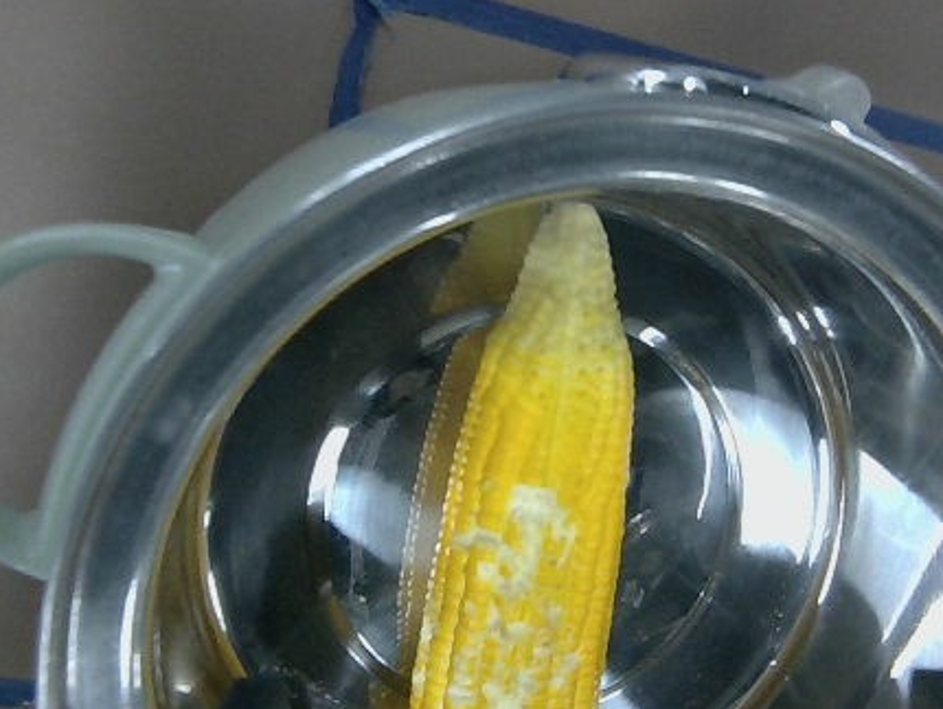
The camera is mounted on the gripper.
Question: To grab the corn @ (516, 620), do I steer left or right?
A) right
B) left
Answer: B)

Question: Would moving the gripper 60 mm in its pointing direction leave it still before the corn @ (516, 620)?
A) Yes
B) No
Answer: A)

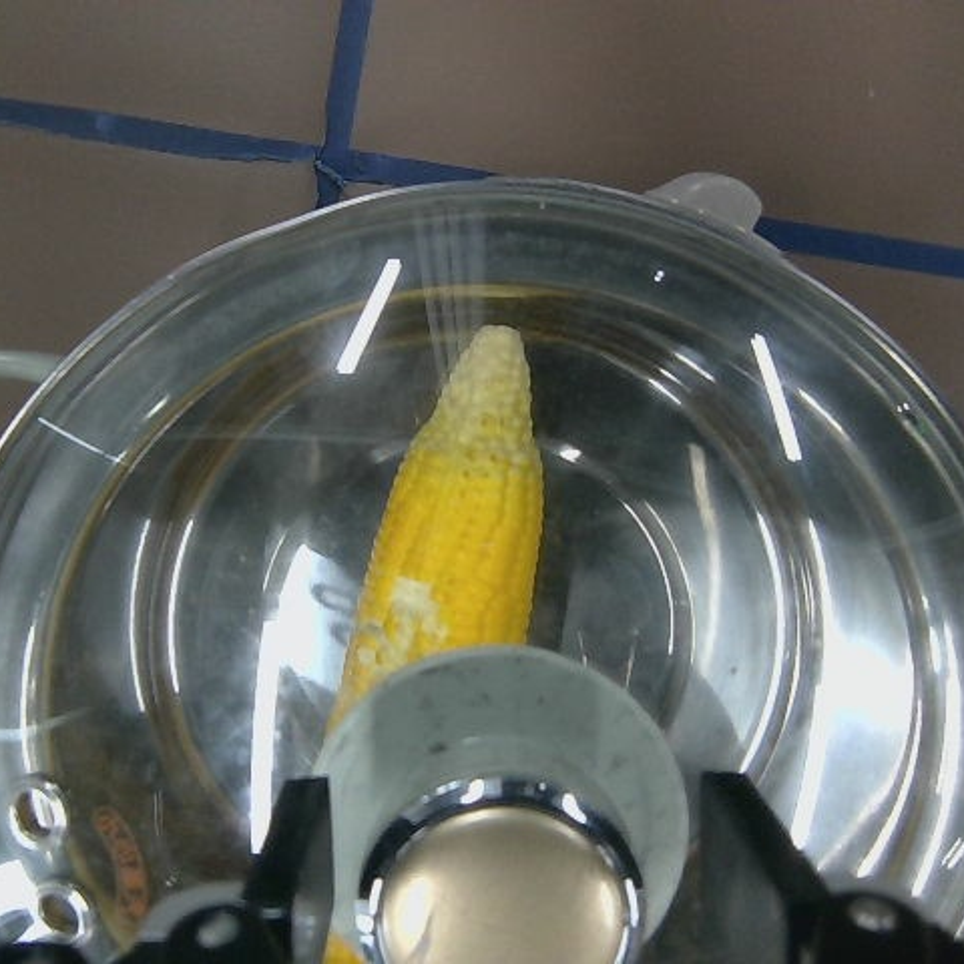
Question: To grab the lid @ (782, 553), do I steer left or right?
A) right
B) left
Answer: A)

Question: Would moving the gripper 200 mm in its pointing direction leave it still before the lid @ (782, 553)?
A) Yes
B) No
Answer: B)

